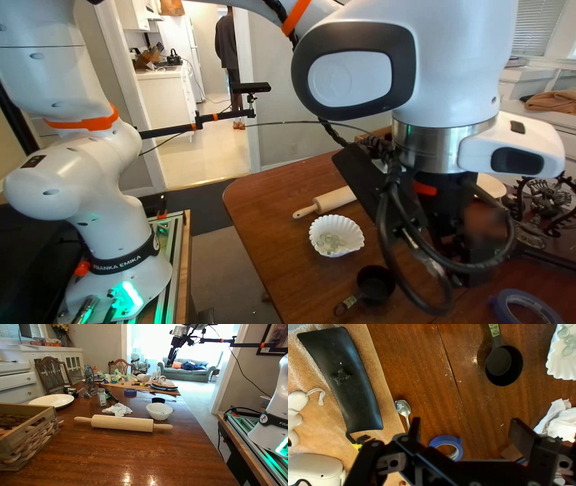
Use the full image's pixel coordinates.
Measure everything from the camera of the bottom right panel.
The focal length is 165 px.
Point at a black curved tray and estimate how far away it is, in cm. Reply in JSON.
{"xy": [344, 380], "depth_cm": 39.4}
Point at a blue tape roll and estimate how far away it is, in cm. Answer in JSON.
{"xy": [445, 440], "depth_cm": 49.8}
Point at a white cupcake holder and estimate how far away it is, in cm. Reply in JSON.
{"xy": [561, 366], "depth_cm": 36.4}
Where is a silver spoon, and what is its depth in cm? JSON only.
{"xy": [403, 408], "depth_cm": 43.8}
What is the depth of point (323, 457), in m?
0.531
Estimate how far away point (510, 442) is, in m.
0.533
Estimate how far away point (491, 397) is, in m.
0.443
